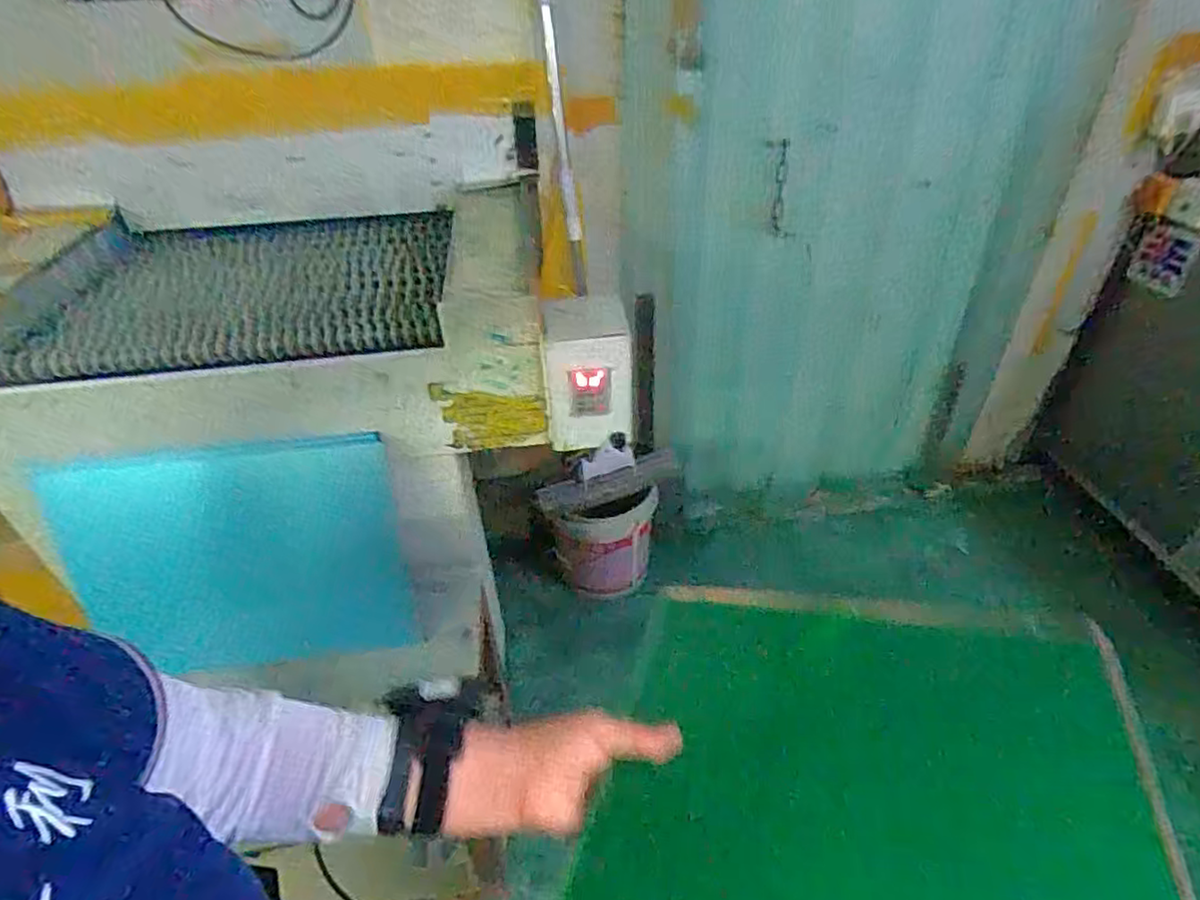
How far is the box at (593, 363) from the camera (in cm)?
100.4
